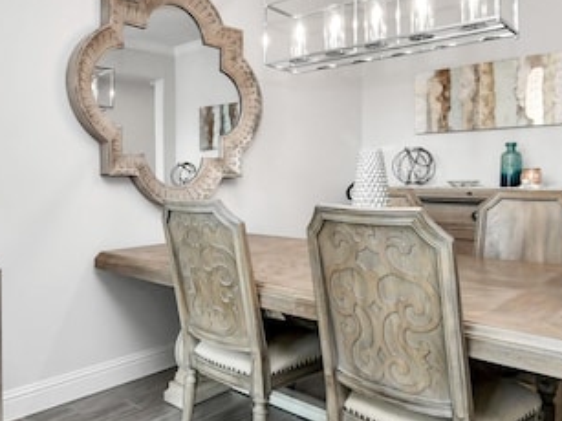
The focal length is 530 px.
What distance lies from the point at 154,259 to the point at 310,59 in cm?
120

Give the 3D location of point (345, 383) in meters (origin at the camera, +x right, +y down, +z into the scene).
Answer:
(0.19, 0.52, 1.65)

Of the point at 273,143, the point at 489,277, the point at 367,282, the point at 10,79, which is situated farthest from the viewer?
the point at 273,143

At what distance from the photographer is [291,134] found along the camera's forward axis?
3.86 m

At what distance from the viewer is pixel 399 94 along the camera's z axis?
431 cm

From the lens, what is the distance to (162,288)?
3063 millimetres

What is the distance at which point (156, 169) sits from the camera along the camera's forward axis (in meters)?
2.92

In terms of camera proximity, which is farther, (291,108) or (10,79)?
(291,108)

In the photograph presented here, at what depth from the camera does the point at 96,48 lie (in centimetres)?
258

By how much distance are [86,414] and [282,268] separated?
1230 mm

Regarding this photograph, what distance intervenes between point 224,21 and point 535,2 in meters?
2.17

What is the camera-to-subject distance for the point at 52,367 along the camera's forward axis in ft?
8.56

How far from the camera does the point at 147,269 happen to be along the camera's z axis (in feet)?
7.95

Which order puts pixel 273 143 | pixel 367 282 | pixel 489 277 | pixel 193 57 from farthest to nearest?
pixel 273 143 > pixel 193 57 > pixel 489 277 > pixel 367 282

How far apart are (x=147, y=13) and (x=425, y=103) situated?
2288 millimetres

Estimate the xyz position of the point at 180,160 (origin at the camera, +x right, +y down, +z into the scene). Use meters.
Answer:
(-0.59, -0.30, 3.04)

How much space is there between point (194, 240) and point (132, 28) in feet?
4.70

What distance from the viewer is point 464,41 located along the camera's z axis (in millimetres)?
2082

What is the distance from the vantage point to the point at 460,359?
137 cm

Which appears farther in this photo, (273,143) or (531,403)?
(273,143)

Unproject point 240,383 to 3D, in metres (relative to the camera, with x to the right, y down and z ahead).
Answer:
(-0.15, 0.64, 2.03)

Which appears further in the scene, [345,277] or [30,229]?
[30,229]

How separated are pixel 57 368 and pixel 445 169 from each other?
2.97 metres
